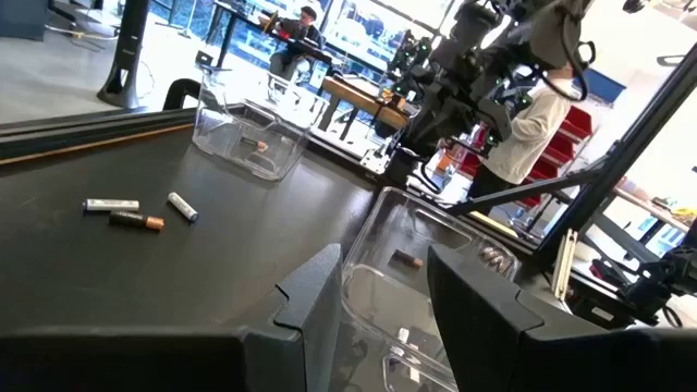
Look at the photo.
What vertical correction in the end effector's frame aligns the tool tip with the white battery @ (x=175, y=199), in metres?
The gripper should go 0.072m down.
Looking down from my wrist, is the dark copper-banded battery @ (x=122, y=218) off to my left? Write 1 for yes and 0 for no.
1
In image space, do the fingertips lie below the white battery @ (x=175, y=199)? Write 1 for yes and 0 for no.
1.
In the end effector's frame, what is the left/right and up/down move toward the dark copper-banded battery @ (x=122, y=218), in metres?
Move the gripper 0.220m left and 0.070m down.
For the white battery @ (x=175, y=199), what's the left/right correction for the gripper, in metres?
0.197m left, approximately.
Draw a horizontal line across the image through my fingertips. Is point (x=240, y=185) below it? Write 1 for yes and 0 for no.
0.
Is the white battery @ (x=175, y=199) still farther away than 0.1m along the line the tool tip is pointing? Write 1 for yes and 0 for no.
1
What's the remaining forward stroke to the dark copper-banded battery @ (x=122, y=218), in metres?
0.196m ahead.
